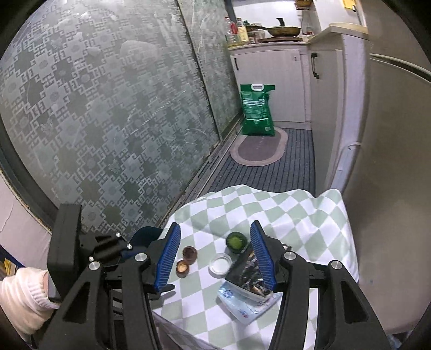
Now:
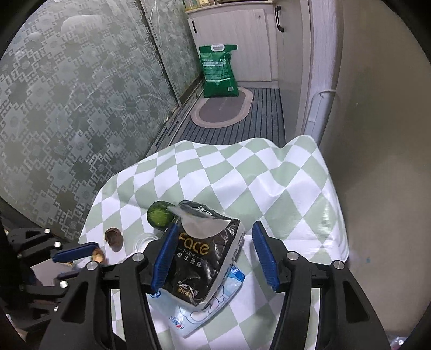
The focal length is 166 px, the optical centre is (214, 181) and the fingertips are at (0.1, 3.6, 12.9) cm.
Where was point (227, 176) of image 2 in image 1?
[281, 218]
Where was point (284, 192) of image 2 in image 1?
[317, 231]
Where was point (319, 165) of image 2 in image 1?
[341, 213]
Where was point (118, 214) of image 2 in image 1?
[191, 237]
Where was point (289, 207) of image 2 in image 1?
[320, 240]
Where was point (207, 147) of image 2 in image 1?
[262, 193]
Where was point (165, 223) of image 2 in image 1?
[240, 247]
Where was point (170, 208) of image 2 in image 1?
[244, 237]
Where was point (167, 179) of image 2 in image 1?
[237, 216]
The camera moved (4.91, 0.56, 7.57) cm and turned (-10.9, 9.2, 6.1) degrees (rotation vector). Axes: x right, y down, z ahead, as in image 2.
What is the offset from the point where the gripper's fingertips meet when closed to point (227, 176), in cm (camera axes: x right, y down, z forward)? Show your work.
Match in image 1: (281, 218)
Lens distortion: too large to triangulate
Depth: about 16.4 cm
Right of the camera = (x - centre x) * depth / focal length = (227 - 214) * 16.4 / 166 = 1.3 cm
Down from the camera = (y - centre y) * depth / focal length = (176 - 181) * 16.4 / 166 = -0.5 cm
From the fingertips = (right, down, depth) - fingertips = (1.3, -0.5, 16.4) - (0.1, 3.6, 12.9) = (1.2, -4.1, 3.5) cm
Between the fingers? no
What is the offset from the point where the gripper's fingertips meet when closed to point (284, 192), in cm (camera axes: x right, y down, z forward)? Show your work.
Match in image 1: (317, 231)
Lens distortion: too large to triangulate
Depth: about 13.5 cm
Right of the camera: about 6.0 cm
Down from the camera: about 1.0 cm
From the fingertips = (right, down, depth) - fingertips = (6.0, 1.0, 13.5) - (0.1, 3.6, 12.9) = (5.9, -2.6, 0.6) cm
Between the fingers? no
